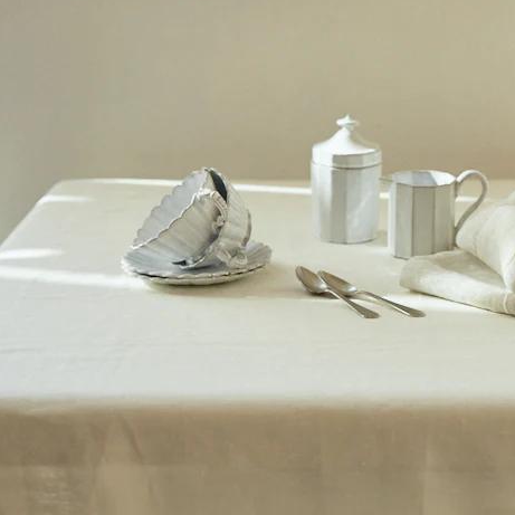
[INFO] more distant: the spot at (x=228, y=419) or the lidded canister: the lidded canister
[INFO] the metal spoon at pixel (x=364, y=294) z-depth: 1.70 metres
[INFO] camera-to-spot at (x=466, y=9) distance: 2.27 metres
